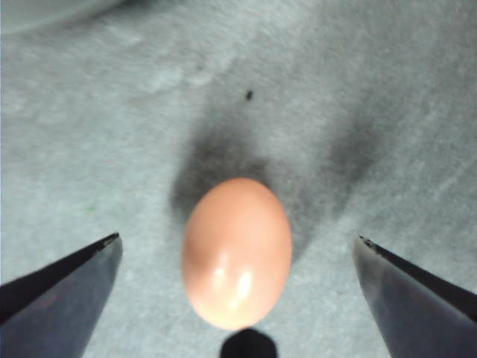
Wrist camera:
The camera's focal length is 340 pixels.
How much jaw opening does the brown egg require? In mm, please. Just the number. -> 41
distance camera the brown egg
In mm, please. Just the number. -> 117
